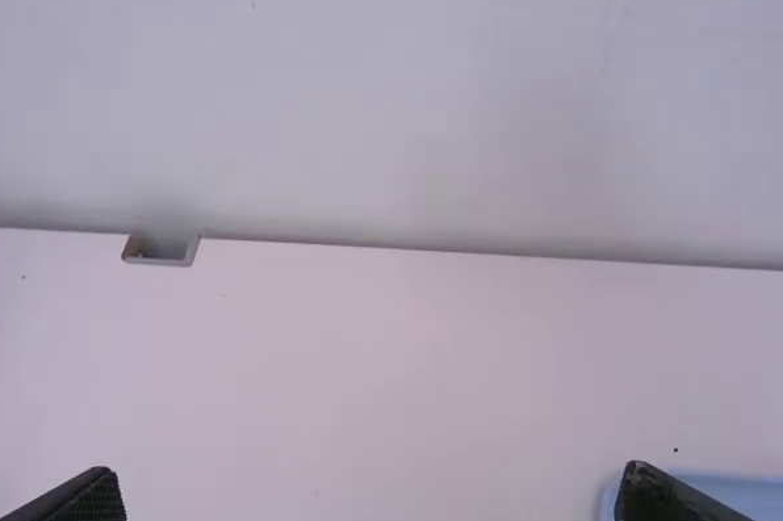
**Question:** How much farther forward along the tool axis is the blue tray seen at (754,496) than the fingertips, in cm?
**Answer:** 17.7 centimetres more.

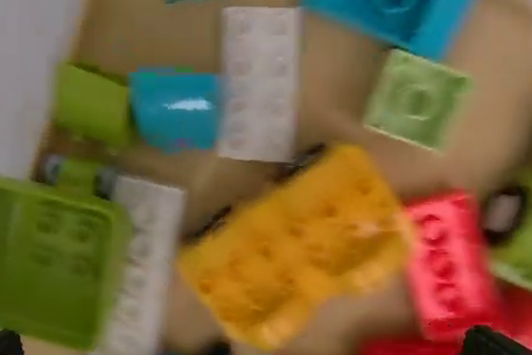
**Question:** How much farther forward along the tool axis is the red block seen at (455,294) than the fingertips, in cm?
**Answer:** 9.4 centimetres more.

